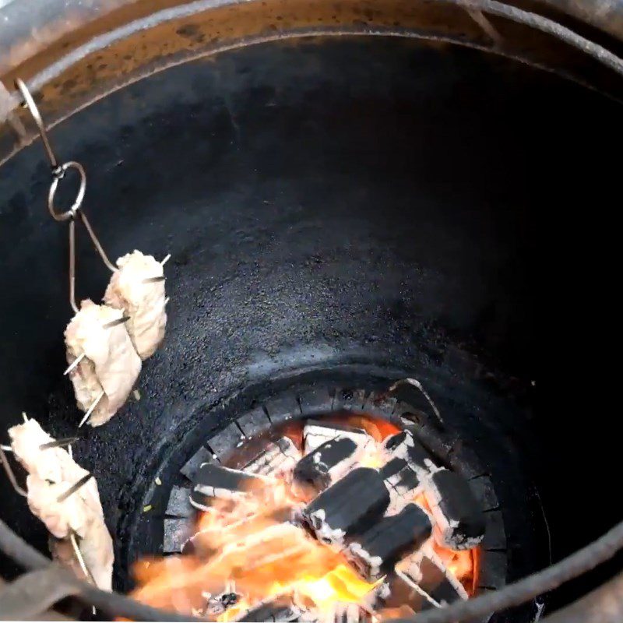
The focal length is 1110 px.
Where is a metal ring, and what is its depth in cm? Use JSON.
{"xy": [78, 196], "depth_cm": 89.6}
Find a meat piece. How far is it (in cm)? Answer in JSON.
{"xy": [68, 511], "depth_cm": 82.1}
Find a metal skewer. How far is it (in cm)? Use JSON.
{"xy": [74, 206], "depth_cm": 86.7}
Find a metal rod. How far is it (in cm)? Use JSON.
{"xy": [72, 265], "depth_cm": 89.4}
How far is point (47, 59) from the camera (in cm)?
89.1
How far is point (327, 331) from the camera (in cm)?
117.7
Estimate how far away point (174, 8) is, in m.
0.923
